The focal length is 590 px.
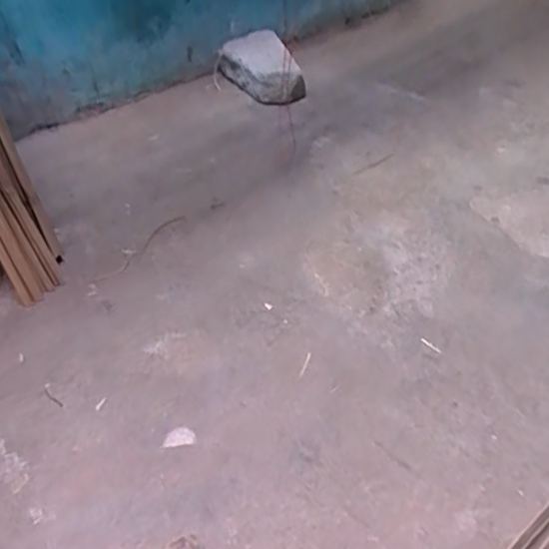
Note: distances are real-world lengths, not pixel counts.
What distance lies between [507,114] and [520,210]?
33.0 cm

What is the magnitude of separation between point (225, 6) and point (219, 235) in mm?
629

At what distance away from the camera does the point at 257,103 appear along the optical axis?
125.6cm

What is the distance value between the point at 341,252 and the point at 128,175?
43.4 centimetres

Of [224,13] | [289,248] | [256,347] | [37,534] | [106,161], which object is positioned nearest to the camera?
[37,534]

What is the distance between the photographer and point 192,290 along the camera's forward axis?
87.0 cm

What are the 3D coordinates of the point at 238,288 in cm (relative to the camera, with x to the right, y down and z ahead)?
(-5.4, 2.1, 86.9)

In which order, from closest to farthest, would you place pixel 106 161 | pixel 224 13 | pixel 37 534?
1. pixel 37 534
2. pixel 106 161
3. pixel 224 13

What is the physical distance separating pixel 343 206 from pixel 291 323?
27.9 centimetres

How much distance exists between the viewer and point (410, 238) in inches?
38.21

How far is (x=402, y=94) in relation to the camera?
1.305 m

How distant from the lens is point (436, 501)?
64.9cm

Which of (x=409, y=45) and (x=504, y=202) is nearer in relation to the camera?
(x=504, y=202)

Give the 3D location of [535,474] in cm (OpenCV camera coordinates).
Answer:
(30.0, 23.0, 67.3)

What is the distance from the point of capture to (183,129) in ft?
3.985

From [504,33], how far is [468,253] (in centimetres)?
83.5

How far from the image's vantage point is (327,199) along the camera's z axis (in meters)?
1.031

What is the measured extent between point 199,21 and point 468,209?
72.0 centimetres

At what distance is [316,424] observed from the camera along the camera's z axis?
2.383 ft

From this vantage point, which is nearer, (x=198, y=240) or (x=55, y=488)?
(x=55, y=488)

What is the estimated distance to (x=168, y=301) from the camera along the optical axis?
858 millimetres

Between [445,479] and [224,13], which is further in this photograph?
[224,13]

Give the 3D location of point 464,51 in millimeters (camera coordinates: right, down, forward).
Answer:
(461, -541, 1421)
